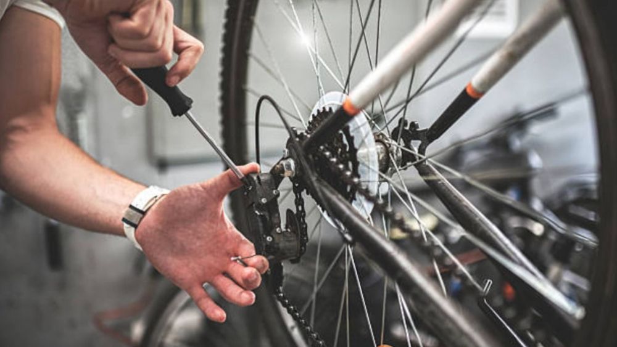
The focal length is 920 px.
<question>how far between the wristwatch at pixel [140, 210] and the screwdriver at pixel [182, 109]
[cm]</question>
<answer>~16.5 cm.</answer>
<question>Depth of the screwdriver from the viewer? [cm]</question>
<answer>~89.4 cm.</answer>
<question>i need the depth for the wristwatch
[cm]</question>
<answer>~100.7 cm.</answer>
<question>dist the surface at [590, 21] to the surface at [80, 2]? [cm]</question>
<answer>~43.3 cm.</answer>
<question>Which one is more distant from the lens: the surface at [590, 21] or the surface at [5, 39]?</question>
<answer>The surface at [5, 39].</answer>
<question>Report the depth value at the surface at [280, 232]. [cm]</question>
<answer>~88.3 cm.</answer>
